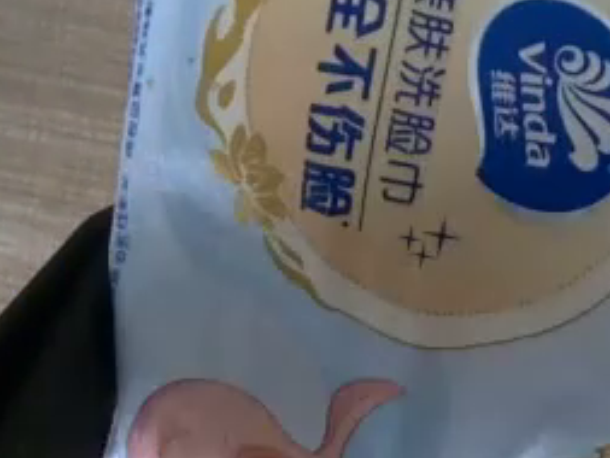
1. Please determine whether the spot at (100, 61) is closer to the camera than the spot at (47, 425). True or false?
false
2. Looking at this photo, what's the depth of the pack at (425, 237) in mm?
It's about 86mm away.
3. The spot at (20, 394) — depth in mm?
Maybe 86mm.
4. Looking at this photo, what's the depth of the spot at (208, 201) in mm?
It's about 92mm away.
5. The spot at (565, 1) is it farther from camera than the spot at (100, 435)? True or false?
false
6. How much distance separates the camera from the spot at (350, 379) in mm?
The depth is 91mm.
